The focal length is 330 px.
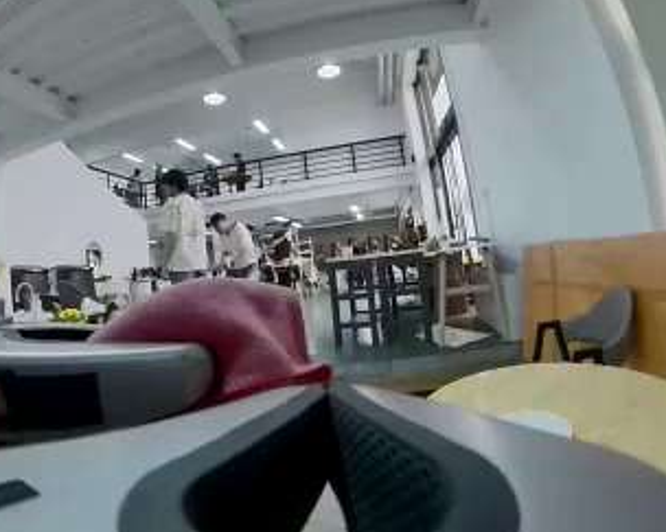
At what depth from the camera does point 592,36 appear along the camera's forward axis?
1.034 metres

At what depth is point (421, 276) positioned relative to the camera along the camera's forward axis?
2747 mm

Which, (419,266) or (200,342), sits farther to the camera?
(419,266)

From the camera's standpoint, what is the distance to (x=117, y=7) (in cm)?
159.6

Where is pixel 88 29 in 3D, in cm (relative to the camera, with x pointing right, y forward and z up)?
(-184.3, 171.5, 170.9)

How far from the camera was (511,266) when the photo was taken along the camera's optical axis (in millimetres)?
2606

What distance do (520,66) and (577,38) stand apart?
2.213ft

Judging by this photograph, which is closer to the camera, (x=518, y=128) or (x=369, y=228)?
(x=518, y=128)

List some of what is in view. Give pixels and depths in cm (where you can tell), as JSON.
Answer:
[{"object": "plate", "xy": [533, 423]}, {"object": "table", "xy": [621, 419]}, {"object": "cloth", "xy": [224, 331], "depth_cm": 14.3}]

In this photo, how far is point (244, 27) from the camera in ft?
6.950

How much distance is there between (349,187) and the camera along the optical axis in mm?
4720

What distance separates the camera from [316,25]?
2194 mm

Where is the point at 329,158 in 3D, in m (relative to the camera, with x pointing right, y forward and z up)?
(-0.047, 4.745, 1.610)

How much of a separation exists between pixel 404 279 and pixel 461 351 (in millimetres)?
902

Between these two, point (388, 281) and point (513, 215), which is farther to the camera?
point (388, 281)

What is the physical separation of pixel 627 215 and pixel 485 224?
2.014 meters

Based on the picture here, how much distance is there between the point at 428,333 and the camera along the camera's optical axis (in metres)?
2.760

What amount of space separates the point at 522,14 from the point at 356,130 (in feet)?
10.726
